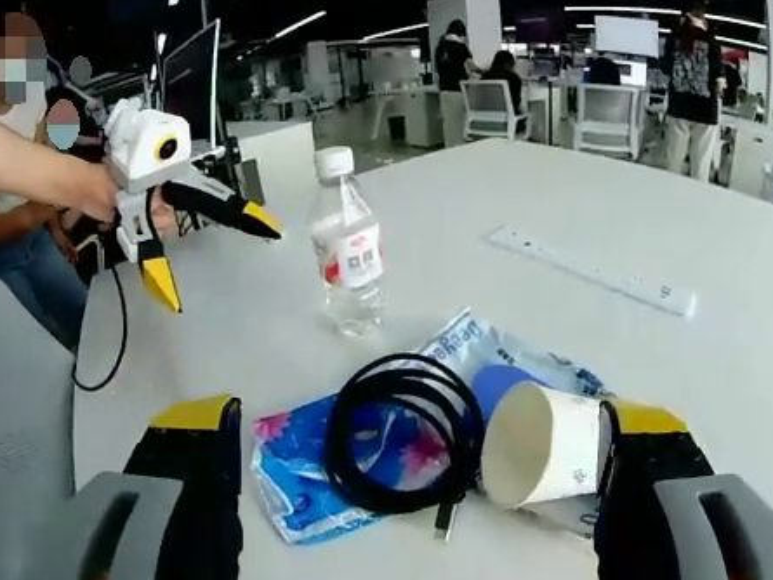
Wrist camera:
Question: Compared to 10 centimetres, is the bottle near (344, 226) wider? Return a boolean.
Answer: False

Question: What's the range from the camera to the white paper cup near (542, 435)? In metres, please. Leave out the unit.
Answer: 0.141

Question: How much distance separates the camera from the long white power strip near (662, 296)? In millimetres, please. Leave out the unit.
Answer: 342

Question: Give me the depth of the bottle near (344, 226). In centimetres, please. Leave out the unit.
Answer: 29.0

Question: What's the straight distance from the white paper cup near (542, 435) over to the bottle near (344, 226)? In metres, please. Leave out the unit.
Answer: 0.211

